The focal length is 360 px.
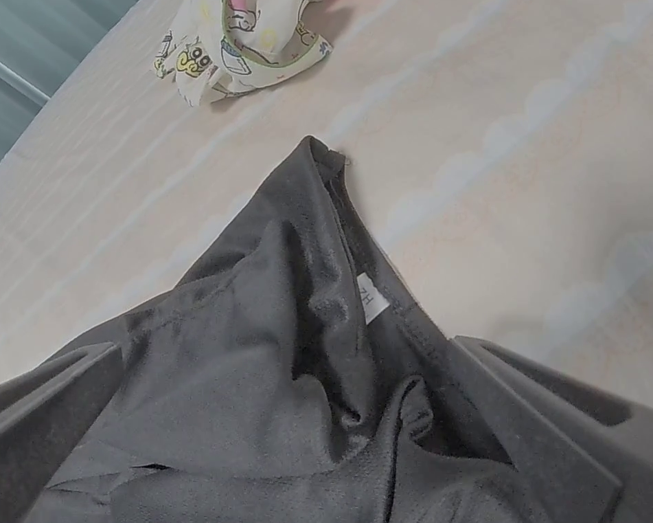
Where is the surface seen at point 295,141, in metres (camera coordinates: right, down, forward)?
(-0.019, -0.077, 0.222)

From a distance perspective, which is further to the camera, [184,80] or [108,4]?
[108,4]

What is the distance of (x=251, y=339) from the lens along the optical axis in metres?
0.155

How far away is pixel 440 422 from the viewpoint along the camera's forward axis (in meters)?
0.132

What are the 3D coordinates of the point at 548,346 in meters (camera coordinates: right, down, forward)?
(0.080, 0.033, 0.123)

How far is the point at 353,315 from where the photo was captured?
0.143 m

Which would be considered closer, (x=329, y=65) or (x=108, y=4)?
(x=329, y=65)

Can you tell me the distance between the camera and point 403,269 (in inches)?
6.37

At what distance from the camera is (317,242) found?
0.164 meters

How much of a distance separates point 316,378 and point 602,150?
0.149 meters

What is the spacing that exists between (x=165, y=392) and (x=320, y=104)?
0.198 metres

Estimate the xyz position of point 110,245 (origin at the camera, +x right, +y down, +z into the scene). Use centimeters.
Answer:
(-20.0, -0.8, 29.8)

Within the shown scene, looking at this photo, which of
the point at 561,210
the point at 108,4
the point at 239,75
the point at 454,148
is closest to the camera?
the point at 561,210

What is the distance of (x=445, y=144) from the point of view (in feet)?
0.552

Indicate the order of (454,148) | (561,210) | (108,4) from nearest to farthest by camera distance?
1. (561,210)
2. (454,148)
3. (108,4)

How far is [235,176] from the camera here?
239mm

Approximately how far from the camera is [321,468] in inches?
5.10

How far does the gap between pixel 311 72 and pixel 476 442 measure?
0.792 feet

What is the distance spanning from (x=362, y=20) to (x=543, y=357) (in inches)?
9.74

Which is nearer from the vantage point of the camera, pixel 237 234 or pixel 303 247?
pixel 303 247

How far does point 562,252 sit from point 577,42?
0.368 feet

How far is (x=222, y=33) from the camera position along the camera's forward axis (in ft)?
0.645

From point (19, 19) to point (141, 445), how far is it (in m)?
1.707
